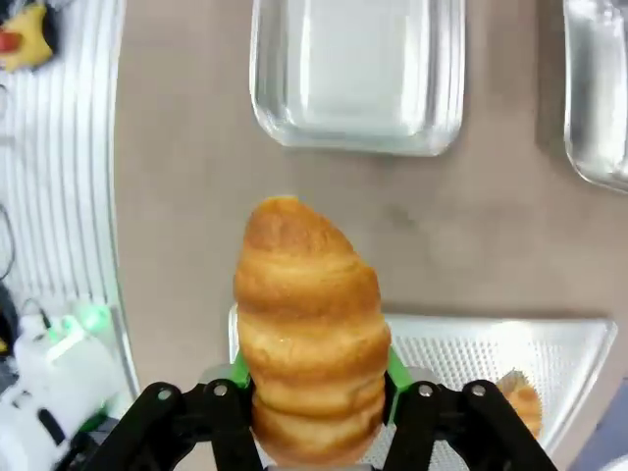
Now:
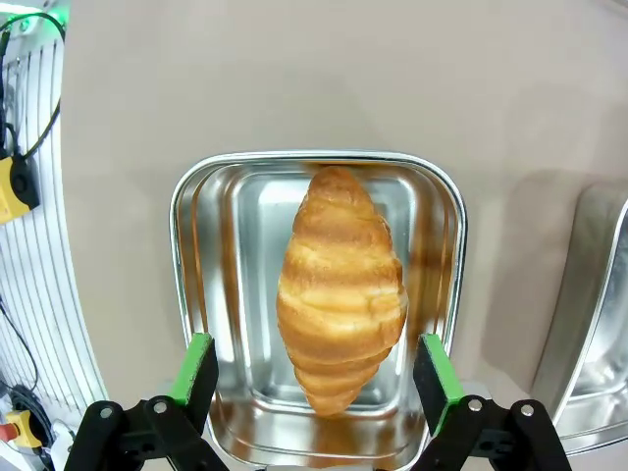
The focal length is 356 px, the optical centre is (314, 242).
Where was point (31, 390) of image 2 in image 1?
[2, 280]
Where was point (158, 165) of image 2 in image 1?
out of view
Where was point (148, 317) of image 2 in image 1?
[192, 52]
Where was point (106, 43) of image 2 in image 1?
out of view
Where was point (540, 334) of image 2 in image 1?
[533, 80]
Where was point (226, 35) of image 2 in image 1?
out of view
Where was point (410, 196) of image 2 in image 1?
out of view
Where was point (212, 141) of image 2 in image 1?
out of view
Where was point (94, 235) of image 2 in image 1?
out of view
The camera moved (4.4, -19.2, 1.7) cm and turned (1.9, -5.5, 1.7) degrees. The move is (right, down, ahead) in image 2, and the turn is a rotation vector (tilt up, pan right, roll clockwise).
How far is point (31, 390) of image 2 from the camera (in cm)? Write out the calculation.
Same point in image 1: (2, 280)
Lens distortion: too large to triangulate
Depth by eye ≈ 50.6 cm
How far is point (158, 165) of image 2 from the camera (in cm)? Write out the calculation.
Same point in image 1: out of view, so can't triangulate
Depth by eye ≈ 20.4 cm
